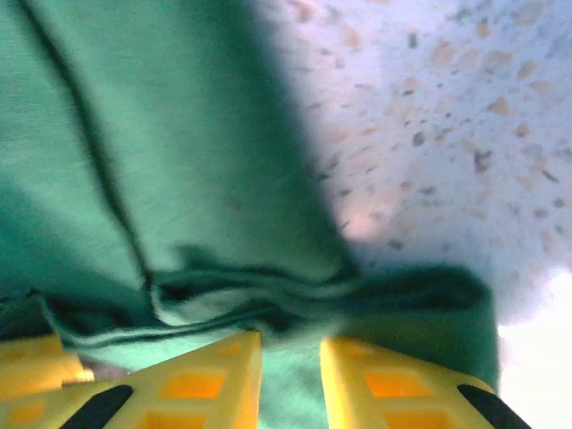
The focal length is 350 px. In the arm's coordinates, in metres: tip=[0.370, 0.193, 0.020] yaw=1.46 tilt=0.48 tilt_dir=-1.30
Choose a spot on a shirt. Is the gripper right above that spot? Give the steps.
Shirt: pixel (180, 179)
Spot straight below the gripper: (292, 348)
Offset right in the image ~ -0.029 m
Offset up in the image ~ 0.043 m
Image right, in the arm's axes = (cos(yaw), sin(yaw)) = (cos(1.46), sin(1.46)) = (0.111, 0.994)
Image up, in the arm's axes = (-sin(yaw), cos(yaw)) = (-0.994, 0.111)
Move = offset right * image right + offset up * image up = -0.029 * (0.111, 0.994) + 0.043 * (-0.994, 0.111) = (-0.046, -0.024) m
New position = tip + move = (0.370, 0.193) + (-0.046, -0.024) = (0.324, 0.169) m
Length of the move = sqrt((-0.046)**2 + (-0.024)**2) = 0.052 m
Lined up (within 0.02 m)? 0.052 >= 0.02, so no
